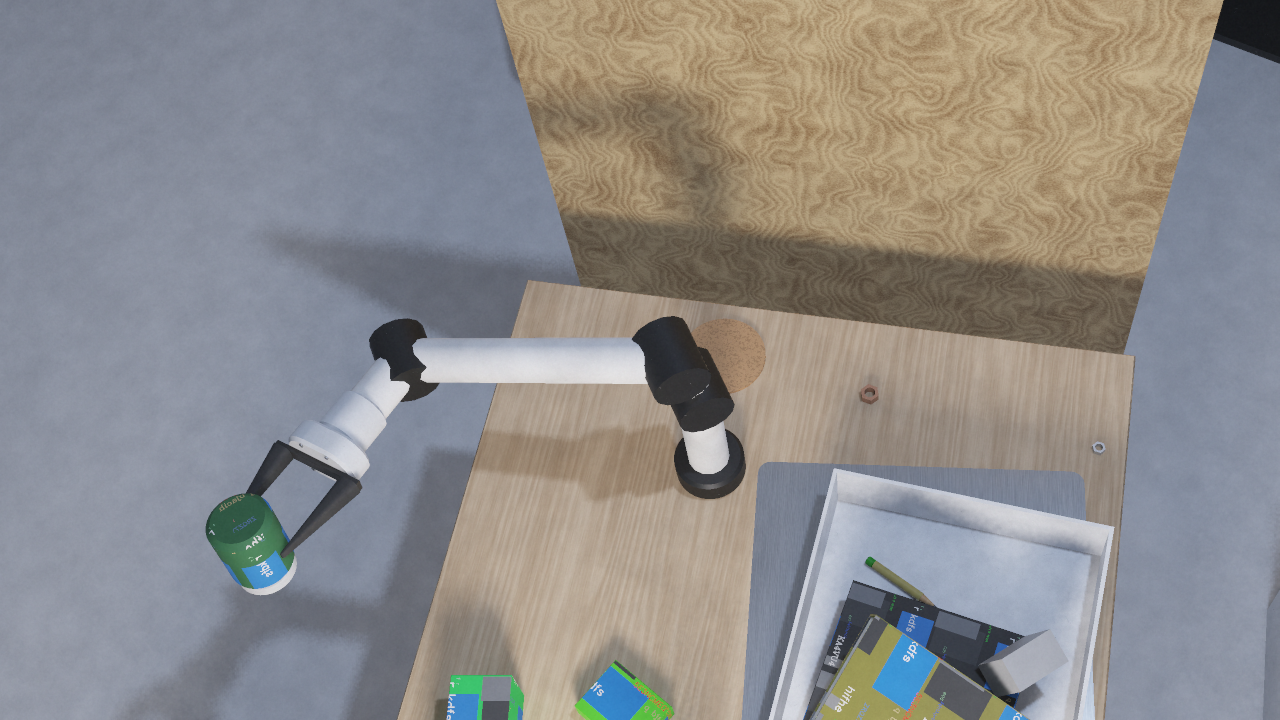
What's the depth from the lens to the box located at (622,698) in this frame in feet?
5.5

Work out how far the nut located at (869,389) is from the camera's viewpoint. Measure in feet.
6.1

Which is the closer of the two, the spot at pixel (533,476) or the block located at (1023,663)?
block located at (1023,663)

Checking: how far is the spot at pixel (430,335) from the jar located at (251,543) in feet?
4.4

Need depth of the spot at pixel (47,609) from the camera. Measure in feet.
8.8

